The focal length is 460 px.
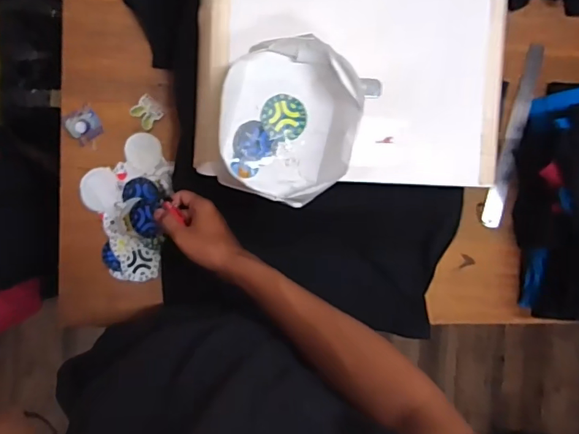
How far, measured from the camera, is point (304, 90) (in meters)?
0.585

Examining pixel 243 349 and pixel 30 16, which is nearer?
pixel 243 349

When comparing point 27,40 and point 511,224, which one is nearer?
point 511,224

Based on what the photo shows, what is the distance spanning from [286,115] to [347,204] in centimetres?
22.7

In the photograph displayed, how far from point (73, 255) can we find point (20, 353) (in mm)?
941

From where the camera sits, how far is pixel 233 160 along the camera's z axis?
563 millimetres

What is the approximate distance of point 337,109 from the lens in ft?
1.924

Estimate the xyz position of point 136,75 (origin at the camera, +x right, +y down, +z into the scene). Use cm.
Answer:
(-23.6, -21.9, 68.0)

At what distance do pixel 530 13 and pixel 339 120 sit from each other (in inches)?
20.20

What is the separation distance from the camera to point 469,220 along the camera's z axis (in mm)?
866

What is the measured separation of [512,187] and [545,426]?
4.593ft

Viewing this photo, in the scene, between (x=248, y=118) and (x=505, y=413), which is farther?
(x=505, y=413)

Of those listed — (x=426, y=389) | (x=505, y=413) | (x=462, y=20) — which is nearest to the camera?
(x=426, y=389)

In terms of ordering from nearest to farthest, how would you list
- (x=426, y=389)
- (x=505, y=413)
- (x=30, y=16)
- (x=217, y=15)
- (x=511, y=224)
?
(x=426, y=389), (x=217, y=15), (x=511, y=224), (x=30, y=16), (x=505, y=413)

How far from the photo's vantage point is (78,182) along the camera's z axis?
0.657 m

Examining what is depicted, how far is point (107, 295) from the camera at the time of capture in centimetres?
68.4

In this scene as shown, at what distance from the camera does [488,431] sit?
174.1cm

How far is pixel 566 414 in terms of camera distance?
189.7 centimetres

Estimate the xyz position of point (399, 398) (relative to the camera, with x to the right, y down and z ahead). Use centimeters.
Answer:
(9.4, 16.2, 43.7)

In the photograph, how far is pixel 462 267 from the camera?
0.866m

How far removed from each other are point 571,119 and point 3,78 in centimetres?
125.6

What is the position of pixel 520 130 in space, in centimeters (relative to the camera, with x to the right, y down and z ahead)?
(39.0, -15.1, 87.7)

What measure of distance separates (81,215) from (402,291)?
0.524m
